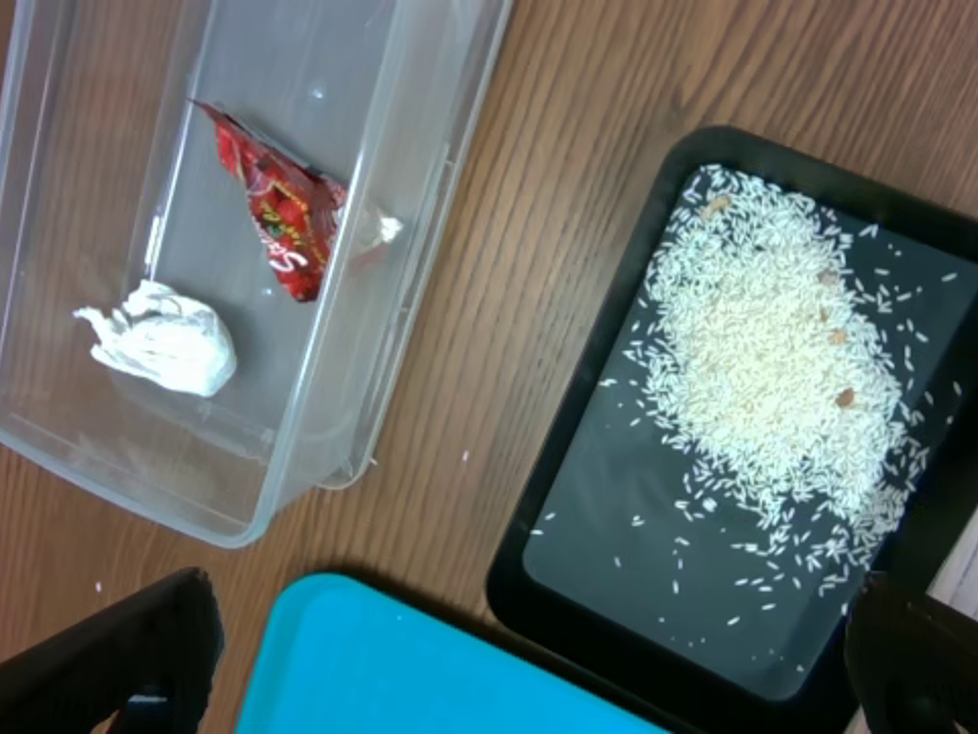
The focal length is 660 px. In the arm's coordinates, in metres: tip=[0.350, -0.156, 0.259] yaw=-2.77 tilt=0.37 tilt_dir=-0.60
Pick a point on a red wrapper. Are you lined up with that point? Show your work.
Red wrapper: at (294, 194)
Spot straight below the gripper: (638, 368)
Gap right in the image: about -0.176 m
Gap up in the image: about 0.090 m
Image right, in the arm's axes = (cos(yaw), sin(yaw)) = (cos(-2.77), sin(-2.77)) = (-0.932, -0.363)
Image up, in the arm's axes = (-sin(yaw), cos(yaw)) = (0.363, -0.932)
Move = gap right * image right + gap up * image up = -0.176 * (-0.932, -0.363) + 0.090 * (0.363, -0.932) = (0.197, -0.020) m
New position = tip + move = (0.350, -0.156) + (0.197, -0.020) = (0.547, -0.176) m
Distance to move = sqrt(0.197^2 + (-0.020)^2) = 0.198 m
Lined up (within 0.02 m)? 0.198 >= 0.02, so no
